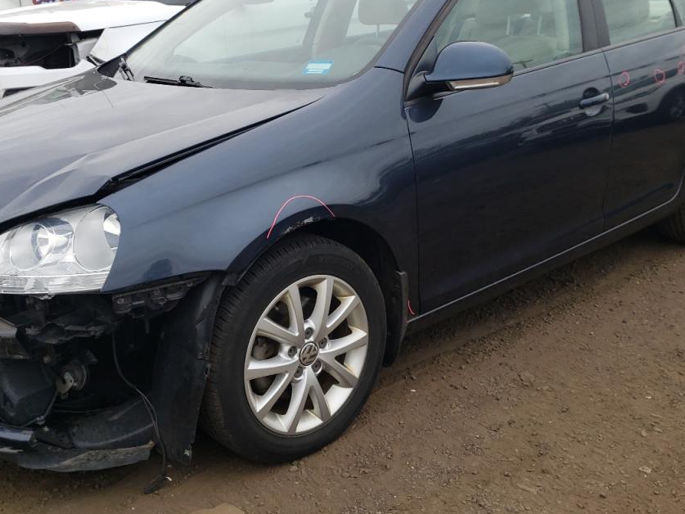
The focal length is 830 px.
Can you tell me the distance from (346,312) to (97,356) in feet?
2.79

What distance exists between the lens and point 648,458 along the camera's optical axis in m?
2.94

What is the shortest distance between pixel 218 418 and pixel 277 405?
30cm

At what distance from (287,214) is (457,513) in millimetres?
1075

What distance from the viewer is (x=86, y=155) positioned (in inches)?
105

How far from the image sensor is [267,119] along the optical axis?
9.23 ft

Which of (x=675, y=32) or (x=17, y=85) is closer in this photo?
(x=675, y=32)

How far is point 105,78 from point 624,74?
7.88 feet

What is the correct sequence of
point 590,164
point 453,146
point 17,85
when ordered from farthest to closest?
point 17,85, point 590,164, point 453,146

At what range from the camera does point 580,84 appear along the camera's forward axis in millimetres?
3649

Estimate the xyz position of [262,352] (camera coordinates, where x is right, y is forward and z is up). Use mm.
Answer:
(-267, 2773, -315)

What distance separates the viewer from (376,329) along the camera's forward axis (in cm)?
302

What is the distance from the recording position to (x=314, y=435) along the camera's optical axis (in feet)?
9.51

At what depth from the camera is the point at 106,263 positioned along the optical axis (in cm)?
237

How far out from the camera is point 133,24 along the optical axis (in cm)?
696

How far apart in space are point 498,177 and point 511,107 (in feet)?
0.95

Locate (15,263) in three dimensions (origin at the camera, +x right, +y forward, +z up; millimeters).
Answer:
(-942, 2372, -18)

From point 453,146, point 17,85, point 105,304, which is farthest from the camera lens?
point 17,85

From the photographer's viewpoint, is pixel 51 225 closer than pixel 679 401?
Yes

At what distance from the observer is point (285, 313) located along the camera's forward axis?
2.77m

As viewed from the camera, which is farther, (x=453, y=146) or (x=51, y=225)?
(x=453, y=146)

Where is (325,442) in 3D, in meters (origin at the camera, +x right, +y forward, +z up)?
(-0.06, 2.95, -0.65)

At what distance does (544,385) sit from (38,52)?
563 cm
